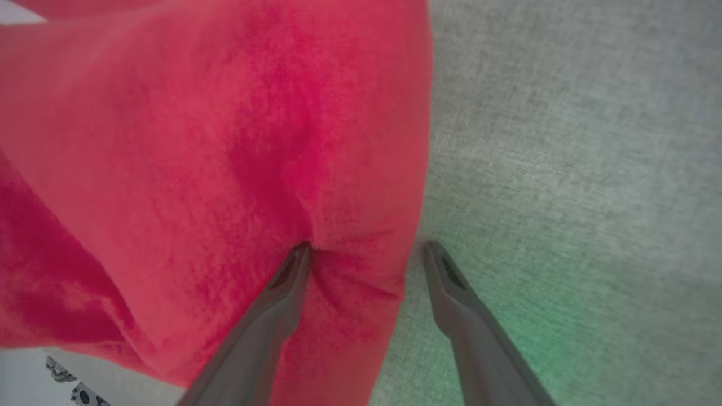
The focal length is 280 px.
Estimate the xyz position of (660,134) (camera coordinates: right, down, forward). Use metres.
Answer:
(0.087, -0.020, 0.078)

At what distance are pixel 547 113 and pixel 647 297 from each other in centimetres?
6.3

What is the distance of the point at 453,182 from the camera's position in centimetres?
9.3

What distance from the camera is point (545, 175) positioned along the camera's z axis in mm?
85

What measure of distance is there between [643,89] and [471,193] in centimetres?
5.7

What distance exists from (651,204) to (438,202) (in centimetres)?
6.1

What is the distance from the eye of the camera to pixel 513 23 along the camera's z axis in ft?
0.278

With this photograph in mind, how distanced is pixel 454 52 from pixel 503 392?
9.3cm

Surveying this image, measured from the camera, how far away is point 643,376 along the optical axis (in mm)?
82

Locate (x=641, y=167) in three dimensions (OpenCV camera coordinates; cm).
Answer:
(8.2, -1.0, 7.9)

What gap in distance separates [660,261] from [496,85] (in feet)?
0.235

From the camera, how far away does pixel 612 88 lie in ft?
0.263

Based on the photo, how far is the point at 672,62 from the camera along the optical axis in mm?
77

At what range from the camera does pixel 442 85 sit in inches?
3.56

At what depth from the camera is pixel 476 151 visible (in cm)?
8.9

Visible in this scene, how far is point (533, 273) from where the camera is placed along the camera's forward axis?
0.088 meters

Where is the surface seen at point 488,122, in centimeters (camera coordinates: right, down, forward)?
(4.0, -2.5, 8.8)

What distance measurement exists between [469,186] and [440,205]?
0.036 feet
